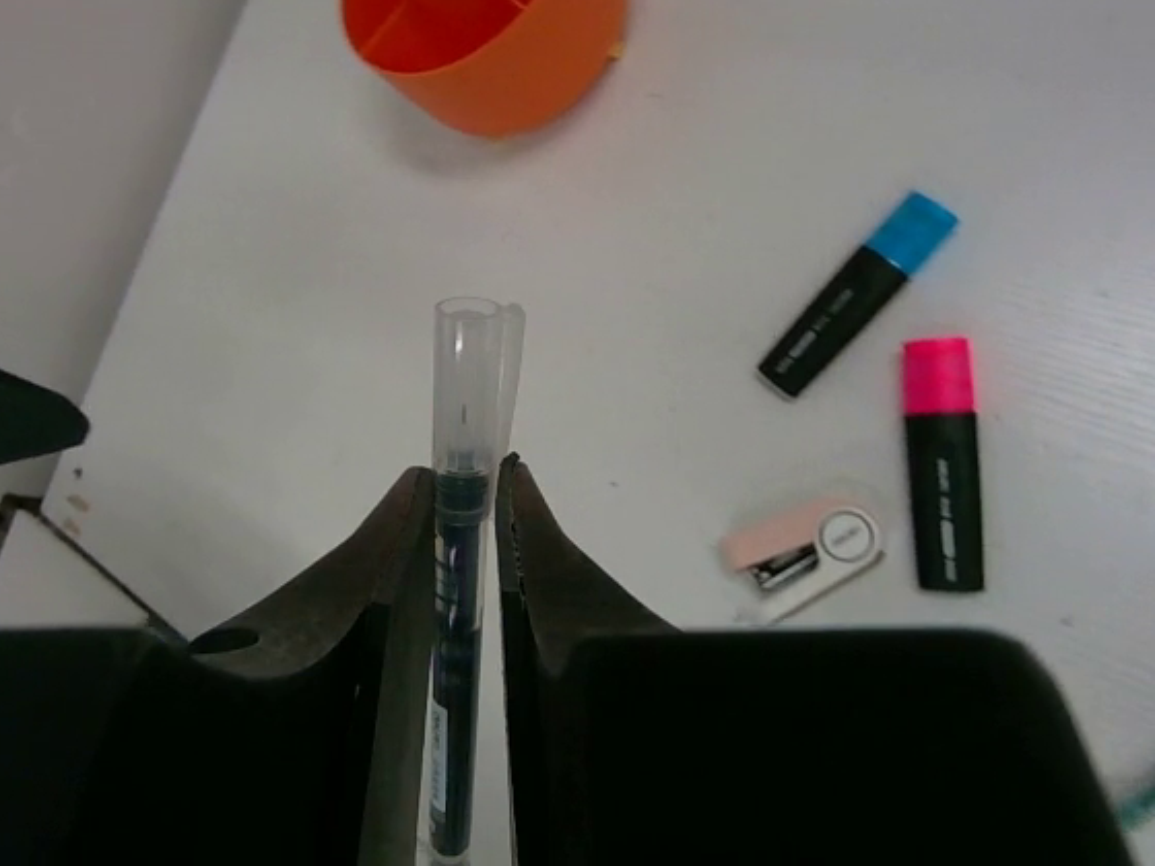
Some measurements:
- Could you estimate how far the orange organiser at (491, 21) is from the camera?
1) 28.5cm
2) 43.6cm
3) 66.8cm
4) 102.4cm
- 2) 43.6cm
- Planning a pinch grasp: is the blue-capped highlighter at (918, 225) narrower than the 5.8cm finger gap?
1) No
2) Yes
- 2) Yes
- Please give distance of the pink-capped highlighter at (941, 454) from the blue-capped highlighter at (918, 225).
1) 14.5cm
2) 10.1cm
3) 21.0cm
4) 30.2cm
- 2) 10.1cm
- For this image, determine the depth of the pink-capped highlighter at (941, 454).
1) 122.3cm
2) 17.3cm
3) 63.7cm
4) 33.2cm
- 4) 33.2cm
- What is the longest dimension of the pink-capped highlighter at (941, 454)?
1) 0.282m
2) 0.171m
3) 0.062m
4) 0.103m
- 4) 0.103m
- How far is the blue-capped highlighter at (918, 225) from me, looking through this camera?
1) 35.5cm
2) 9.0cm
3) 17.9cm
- 1) 35.5cm
